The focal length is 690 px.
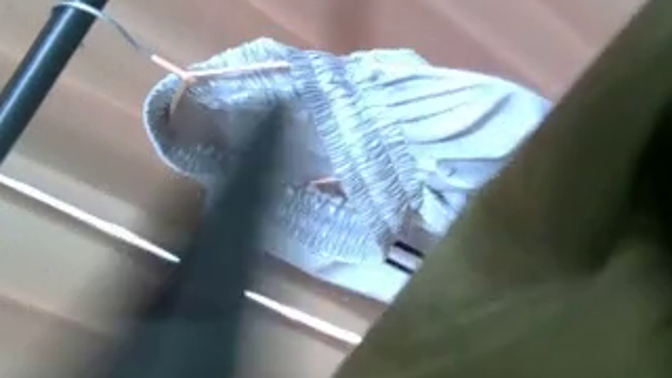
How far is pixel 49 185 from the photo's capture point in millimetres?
643

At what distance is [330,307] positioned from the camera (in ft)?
2.512

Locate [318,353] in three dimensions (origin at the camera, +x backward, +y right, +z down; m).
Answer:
(-0.799, -0.020, 0.188)

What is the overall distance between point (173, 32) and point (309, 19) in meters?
0.136

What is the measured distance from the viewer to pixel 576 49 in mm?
817

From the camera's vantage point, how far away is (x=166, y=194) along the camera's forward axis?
673 millimetres

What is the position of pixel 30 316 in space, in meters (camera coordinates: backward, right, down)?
(-0.706, -0.297, 0.123)

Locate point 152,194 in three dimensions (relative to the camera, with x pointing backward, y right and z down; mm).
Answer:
(-666, -172, 4)

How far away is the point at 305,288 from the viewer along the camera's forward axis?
753 millimetres

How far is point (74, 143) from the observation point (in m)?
0.639

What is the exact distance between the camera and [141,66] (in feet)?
2.137

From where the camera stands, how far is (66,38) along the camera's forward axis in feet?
1.310

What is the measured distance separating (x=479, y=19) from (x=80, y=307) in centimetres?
52.2

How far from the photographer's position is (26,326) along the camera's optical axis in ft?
2.325
